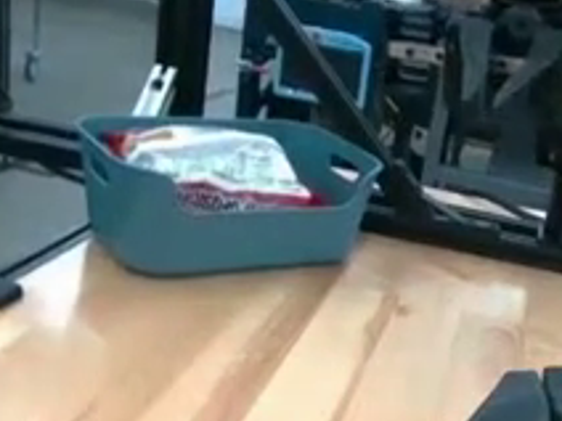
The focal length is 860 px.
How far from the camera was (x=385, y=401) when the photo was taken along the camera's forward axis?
0.472 m

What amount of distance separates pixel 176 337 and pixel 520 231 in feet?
1.160

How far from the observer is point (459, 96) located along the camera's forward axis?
0.509m

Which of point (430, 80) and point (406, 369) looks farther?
point (430, 80)

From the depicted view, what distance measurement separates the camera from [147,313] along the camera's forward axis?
0.548m

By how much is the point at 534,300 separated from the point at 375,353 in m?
0.176

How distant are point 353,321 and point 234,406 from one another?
139mm

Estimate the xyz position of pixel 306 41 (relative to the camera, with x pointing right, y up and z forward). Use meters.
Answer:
(0.025, 0.139, 0.727)

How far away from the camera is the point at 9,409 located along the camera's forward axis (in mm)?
435

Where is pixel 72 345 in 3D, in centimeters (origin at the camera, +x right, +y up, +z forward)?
(-11.1, -7.6, 50.2)

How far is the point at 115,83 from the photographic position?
15.735 ft

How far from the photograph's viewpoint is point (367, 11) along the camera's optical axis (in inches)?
104.46

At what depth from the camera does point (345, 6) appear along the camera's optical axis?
2.687 m

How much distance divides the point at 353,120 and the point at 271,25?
10.3cm

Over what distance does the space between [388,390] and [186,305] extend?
0.151 m

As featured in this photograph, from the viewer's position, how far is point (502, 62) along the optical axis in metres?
0.514

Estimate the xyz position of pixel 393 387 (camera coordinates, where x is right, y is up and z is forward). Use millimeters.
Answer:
(66, -102, 486)

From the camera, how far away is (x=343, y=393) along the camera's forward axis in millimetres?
475

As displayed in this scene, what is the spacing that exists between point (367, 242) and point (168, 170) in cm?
19.6
